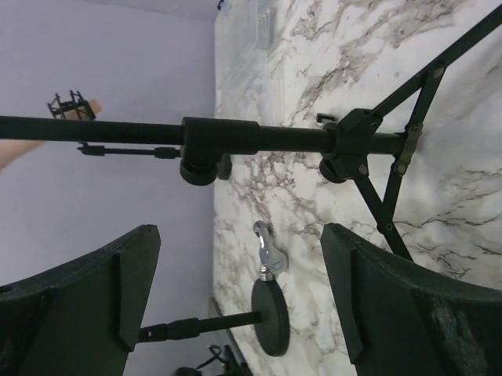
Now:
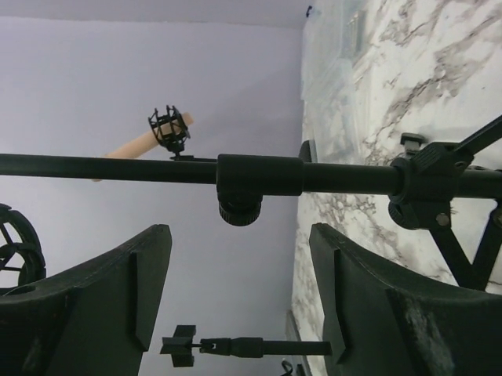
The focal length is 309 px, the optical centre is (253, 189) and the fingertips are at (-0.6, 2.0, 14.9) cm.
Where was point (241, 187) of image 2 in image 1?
[206, 146]
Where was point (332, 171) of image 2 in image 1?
[280, 133]
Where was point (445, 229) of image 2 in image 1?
[364, 177]
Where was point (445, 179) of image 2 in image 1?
[363, 138]
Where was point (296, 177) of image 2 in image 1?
[253, 138]
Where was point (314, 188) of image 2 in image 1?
[268, 148]
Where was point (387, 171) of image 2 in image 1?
[322, 133]
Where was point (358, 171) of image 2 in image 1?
[300, 134]
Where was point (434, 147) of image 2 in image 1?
[356, 112]
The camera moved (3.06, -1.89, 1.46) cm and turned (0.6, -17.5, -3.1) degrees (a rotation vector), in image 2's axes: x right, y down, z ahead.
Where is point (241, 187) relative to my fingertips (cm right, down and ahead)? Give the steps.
Match in image 1: (206, 146)
Lens distortion: small
Without the rotation = (206, 146) rotated by (-0.6, 17.5, 3.1) degrees = (303, 149)
Parallax in x = 303 - 241 = 62 px
Pixels from centre = 303 - 253 = 50 px
Depth = (focal length × move right - pixels from centre × move ahead) / parallax = (309 × 3.06 - 50 × 1.46) / 62 = (945.54 - 73) / 62 = 872.54 / 62 = 14.1 cm
Right of the camera = (x - centre x) × depth / focal length = (241 - 253) × 14.1 / 309 = -0.5 cm
Down from the camera = (y - centre y) × depth / focal length = (187 - 189) × 14.1 / 309 = -0.1 cm
From the fingertips = (right, down, depth) - fingertips = (-0.5, -0.1, 14.1) - (-0.6, 2.0, 14.9) = (0.1, -2.1, -0.8) cm
Would the fingertips close on that exact spot? no
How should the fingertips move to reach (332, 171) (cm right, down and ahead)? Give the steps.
Match in image 1: (280, 133)
Lens distortion: small
Without the rotation = (280, 133) rotated by (-0.6, 17.5, 3.1) degrees = (384, 136)
Parallax in x = 384 - 332 = 52 px
Pixels from centre = 384 - 253 = 131 px
Depth = (focal length × move right - pixels from centre × move ahead) / parallax = (309 × 3.06 - 131 × 1.46) / 52 = (945.54 - 191.26) / 52 = 754.28 / 52 = 14.5 cm
Right of the camera = (x - centre x) × depth / focal length = (332 - 253) × 14.5 / 309 = 3.7 cm
Down from the camera = (y - centre y) × depth / focal length = (171 - 189) × 14.5 / 309 = -0.8 cm
From the fingertips = (right, down, depth) - fingertips = (3.7, -0.8, 14.5) - (-0.6, 2.0, 14.9) = (4.3, -2.8, -0.4) cm
Would the fingertips close on that exact spot? no
